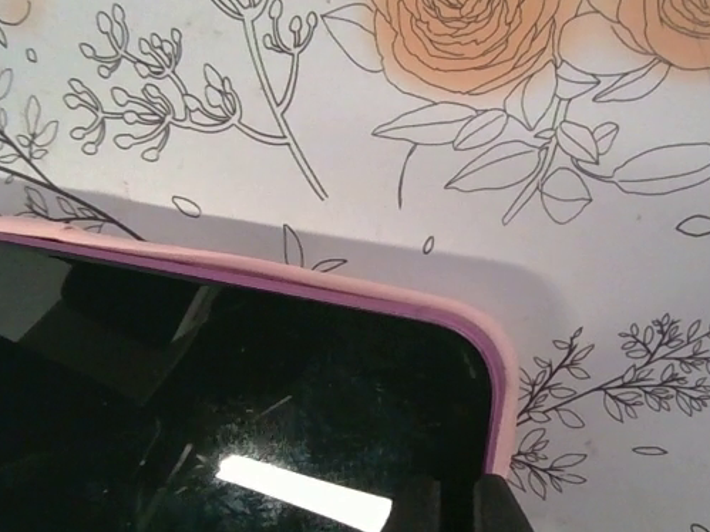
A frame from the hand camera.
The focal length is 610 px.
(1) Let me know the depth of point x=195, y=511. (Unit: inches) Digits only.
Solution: 4.6
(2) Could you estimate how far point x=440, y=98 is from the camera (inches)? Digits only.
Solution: 4.5
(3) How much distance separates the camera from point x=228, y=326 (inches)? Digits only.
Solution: 4.5
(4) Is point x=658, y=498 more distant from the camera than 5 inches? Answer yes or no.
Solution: no
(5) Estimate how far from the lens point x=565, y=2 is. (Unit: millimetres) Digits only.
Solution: 107
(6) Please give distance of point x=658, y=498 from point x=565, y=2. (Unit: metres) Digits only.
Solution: 0.090
